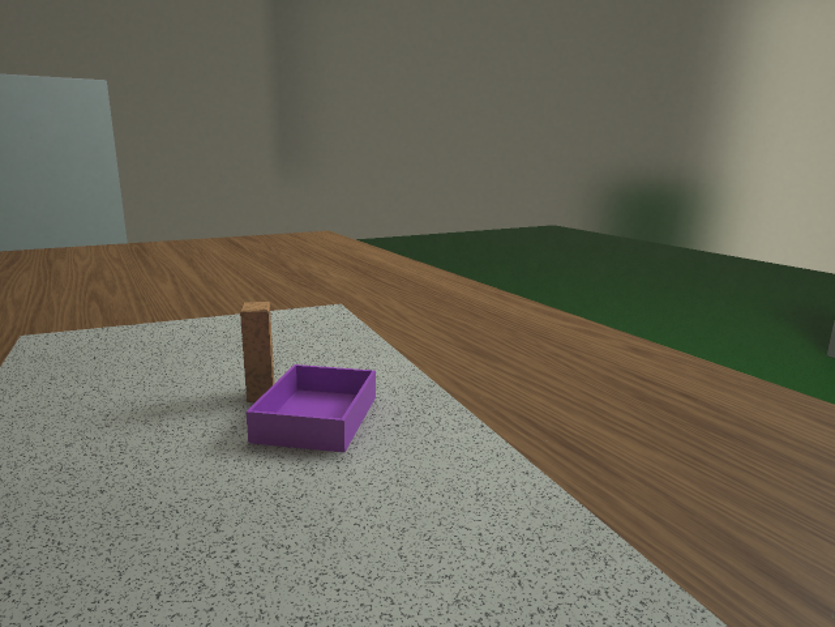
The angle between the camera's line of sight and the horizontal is 16 degrees.
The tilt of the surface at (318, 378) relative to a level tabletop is 90 degrees.
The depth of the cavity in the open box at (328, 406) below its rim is 1.7 cm.
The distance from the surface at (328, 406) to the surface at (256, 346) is 5.6 cm.
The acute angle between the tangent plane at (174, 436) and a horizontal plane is 0 degrees.
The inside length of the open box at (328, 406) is 6.6 cm.
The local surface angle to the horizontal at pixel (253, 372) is 90 degrees.
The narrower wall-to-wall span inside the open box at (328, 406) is 5.0 cm.
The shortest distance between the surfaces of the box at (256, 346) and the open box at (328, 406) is 0.8 cm.
